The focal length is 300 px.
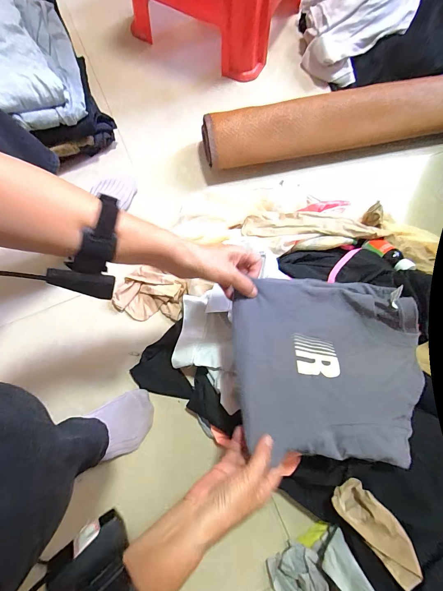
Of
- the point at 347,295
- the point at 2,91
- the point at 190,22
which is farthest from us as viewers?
the point at 190,22

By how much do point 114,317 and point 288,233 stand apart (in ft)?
1.223

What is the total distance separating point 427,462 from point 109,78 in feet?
3.336

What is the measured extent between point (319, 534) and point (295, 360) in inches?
11.75

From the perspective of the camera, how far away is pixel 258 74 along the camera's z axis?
0.721 metres

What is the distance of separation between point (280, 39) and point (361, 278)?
0.645 metres

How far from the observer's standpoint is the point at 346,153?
2.146 ft

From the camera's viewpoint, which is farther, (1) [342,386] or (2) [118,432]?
(2) [118,432]

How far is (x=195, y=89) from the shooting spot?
0.708m

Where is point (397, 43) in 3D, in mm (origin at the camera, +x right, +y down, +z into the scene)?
(398, -570, 674)

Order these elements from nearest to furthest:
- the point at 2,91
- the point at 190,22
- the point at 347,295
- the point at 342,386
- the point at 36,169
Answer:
the point at 36,169 < the point at 342,386 < the point at 347,295 < the point at 2,91 < the point at 190,22

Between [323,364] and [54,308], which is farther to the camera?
[54,308]

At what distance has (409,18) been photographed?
2.186ft

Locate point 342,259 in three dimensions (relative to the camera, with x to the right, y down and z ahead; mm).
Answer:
(212, -63, 524)

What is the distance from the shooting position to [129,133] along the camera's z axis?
0.709 m

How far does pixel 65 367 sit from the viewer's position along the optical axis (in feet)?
1.835

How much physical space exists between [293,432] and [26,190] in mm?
407

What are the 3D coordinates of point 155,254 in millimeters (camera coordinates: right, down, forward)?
(-77, -48, 349)

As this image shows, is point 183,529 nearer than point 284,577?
Yes

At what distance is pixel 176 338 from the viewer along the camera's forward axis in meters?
0.567

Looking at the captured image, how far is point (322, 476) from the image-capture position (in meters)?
0.455

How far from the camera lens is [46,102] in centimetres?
55.5

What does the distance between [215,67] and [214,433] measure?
0.812 meters
